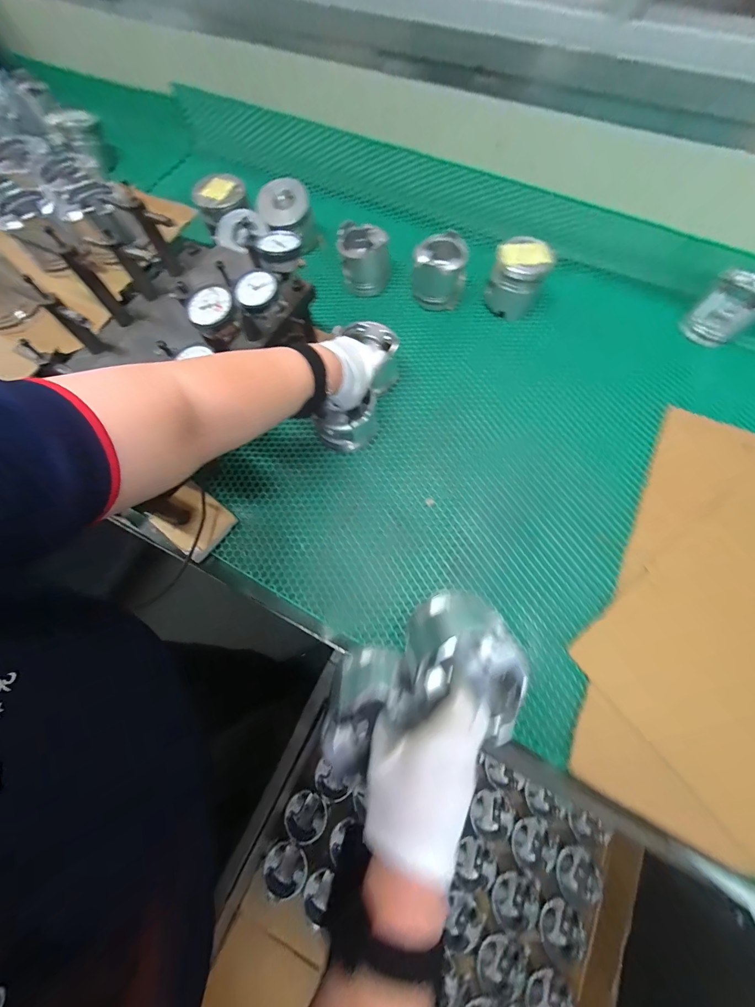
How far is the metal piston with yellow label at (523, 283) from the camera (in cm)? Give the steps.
Endpoints: (532, 237), (503, 318)
Real size ≈ 15.7 cm
Size in the image = sqrt((532 - 503)^2 + (318 - 237)^2) = 86 px
Focal length ≈ 340 px
Distance = focal length * real size / size in the image = 340 * 15.7 / 86 = 62.1 cm
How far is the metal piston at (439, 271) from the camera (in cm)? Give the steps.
Endpoints: (439, 233), (439, 311)
Real size ≈ 14.7 cm
Size in the image = 311 - 233 = 78 px
Distance = focal length * real size / size in the image = 340 * 14.7 / 78 = 64.1 cm
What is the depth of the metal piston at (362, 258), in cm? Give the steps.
Endpoints: (362, 223), (362, 297)
Real size ≈ 14.1 cm
Size in the image = 297 - 223 = 74 px
Distance = focal length * real size / size in the image = 340 * 14.1 / 74 = 64.8 cm
